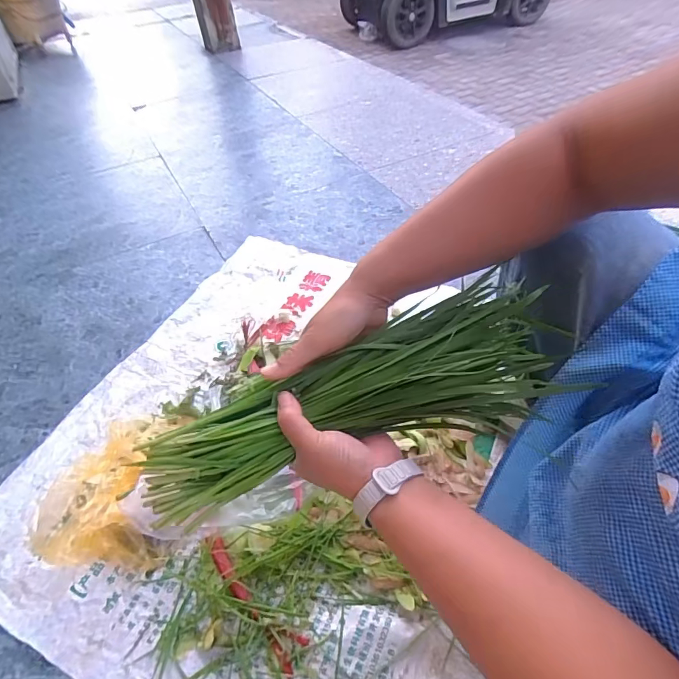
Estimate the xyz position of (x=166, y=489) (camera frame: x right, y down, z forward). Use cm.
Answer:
(-14.7, 12.8, 36.1)

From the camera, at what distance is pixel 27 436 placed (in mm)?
835

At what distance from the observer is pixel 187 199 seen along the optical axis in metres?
1.370

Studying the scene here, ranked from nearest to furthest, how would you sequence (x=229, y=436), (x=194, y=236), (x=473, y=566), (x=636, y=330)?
(x=473, y=566) → (x=229, y=436) → (x=636, y=330) → (x=194, y=236)

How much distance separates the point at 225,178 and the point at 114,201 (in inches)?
14.27

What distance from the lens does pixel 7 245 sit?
4.065 ft

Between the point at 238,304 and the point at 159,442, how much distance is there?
70.9 centimetres

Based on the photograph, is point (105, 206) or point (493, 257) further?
point (105, 206)

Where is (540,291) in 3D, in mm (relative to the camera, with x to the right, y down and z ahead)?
(195, -47, 413)

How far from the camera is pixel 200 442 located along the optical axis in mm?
361

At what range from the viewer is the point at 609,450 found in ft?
1.186

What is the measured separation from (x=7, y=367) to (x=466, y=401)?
40.65 inches

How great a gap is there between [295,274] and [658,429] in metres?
0.930

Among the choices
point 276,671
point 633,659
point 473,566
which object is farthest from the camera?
point 276,671

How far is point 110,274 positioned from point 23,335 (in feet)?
0.831

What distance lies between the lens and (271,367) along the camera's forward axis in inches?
14.89

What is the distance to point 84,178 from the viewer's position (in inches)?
58.02

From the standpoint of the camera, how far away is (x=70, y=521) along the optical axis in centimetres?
68.6

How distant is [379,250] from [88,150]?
171.6 centimetres

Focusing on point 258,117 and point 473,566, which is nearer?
point 473,566

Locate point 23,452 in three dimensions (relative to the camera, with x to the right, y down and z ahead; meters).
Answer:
(-0.609, 0.217, 0.816)

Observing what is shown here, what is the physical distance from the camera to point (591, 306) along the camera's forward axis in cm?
42.8

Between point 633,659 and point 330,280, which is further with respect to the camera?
point 330,280
